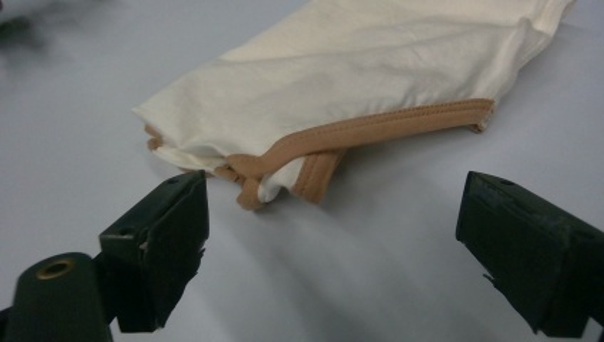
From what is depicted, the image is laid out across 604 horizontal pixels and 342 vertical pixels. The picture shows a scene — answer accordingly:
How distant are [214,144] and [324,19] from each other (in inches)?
4.82

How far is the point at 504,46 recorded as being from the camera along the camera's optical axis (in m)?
0.158

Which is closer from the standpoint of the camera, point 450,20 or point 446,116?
point 446,116

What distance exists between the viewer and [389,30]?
18.6 cm

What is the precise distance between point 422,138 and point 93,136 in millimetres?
204

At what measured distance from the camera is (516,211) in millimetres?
72

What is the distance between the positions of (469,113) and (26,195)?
0.800 ft

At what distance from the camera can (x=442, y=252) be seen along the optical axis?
124 millimetres

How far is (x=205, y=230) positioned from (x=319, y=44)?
14.7 cm

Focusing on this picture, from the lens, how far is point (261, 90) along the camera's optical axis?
16.3 centimetres

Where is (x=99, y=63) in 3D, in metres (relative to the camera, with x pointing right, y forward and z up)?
(-0.167, 0.254, 0.089)

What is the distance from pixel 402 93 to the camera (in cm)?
14.4

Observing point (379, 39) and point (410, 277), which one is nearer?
point (410, 277)

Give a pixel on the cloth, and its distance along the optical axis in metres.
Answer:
[371, 79], 0.151 metres

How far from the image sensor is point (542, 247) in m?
0.065

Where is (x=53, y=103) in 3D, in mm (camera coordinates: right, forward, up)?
(-188, 233, 51)

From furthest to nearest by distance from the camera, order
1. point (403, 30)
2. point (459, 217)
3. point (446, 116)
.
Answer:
1. point (403, 30)
2. point (446, 116)
3. point (459, 217)

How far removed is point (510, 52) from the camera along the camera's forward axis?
0.156 meters
